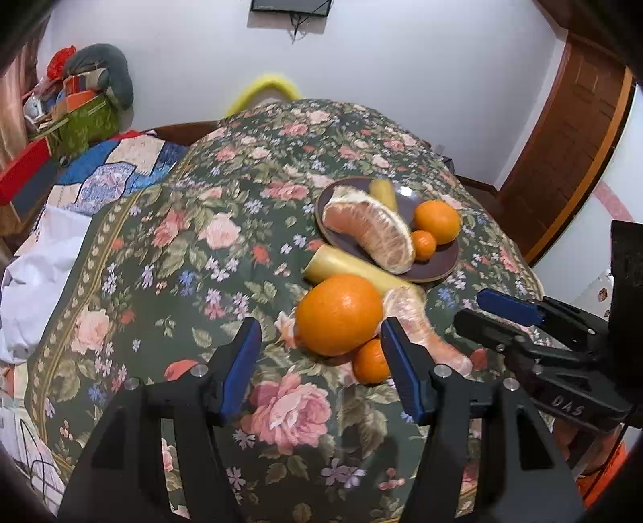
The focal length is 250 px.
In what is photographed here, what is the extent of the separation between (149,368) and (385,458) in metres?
0.182

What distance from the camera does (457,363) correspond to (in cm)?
16.8

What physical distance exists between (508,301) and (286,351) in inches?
6.96

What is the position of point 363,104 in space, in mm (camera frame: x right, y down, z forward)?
(253, -963, 1302)

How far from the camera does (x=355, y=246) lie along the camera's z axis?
0.269 metres

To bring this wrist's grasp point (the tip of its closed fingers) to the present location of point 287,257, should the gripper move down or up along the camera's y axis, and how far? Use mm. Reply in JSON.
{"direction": "up", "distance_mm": 37}

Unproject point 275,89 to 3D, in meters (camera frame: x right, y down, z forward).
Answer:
(-0.265, -0.959, 1.136)

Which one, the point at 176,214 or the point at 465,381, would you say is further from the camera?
the point at 176,214

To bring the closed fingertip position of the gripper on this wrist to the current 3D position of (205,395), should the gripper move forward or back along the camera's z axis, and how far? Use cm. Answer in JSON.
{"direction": "back", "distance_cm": 6.6}

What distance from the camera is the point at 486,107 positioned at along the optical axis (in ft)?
4.253

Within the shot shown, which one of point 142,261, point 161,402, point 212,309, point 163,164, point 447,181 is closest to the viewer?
point 161,402

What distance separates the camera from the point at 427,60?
1055mm

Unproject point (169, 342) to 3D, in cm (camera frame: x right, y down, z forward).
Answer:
(-11.6, 6.2, 15.4)

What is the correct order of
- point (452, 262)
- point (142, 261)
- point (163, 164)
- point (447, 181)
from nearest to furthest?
point (142, 261)
point (452, 262)
point (447, 181)
point (163, 164)

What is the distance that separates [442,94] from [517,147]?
1014 millimetres

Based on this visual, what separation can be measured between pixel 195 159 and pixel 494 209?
2282mm

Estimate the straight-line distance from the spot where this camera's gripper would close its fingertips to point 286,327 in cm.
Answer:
7.0

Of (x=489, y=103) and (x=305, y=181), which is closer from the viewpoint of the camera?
(x=305, y=181)

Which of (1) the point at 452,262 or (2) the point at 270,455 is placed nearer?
(2) the point at 270,455

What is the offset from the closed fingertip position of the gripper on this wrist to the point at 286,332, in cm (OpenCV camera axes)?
(-2.8, 2.2, 5.9)

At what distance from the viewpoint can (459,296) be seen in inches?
9.84

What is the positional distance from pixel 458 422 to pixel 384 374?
11.5 centimetres

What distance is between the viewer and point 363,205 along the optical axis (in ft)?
0.831

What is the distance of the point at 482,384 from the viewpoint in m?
0.066

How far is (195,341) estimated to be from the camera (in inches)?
6.31

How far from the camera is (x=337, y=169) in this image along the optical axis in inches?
16.96

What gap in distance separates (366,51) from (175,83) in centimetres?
110.9
